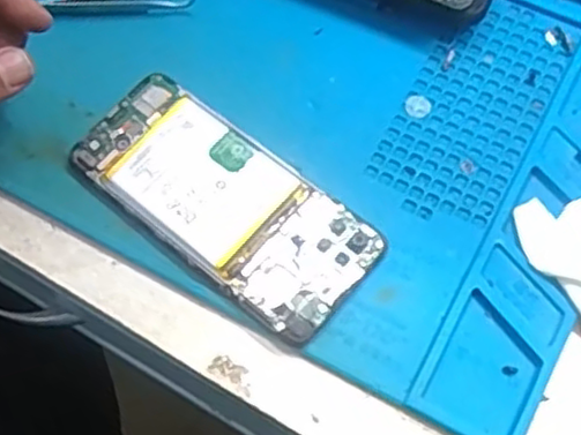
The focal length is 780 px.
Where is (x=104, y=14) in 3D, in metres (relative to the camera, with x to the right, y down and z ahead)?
(-0.107, -0.116, 0.441)

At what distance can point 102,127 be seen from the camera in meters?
0.40

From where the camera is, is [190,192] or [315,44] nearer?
[190,192]

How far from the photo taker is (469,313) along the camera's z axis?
367 millimetres

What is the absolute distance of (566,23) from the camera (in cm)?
43.1

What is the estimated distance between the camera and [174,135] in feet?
1.31

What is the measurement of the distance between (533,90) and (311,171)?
12.3 cm

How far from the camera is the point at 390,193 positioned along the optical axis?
395 mm

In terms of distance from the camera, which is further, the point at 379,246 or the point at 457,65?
the point at 457,65

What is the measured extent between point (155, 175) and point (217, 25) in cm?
10.1

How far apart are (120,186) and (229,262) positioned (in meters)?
0.07

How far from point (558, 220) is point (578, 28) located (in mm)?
114

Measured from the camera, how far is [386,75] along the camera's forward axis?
1.379 ft

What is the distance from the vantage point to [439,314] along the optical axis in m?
0.37

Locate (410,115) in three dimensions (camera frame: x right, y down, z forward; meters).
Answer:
(0.061, -0.052, 0.411)

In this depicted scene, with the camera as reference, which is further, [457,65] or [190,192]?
[457,65]

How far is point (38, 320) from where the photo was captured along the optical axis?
17.87 inches

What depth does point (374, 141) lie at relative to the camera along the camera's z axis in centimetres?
40.6

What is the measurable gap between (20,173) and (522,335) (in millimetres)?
262

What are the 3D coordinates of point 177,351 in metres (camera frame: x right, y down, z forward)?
(-0.054, 0.064, 0.367)
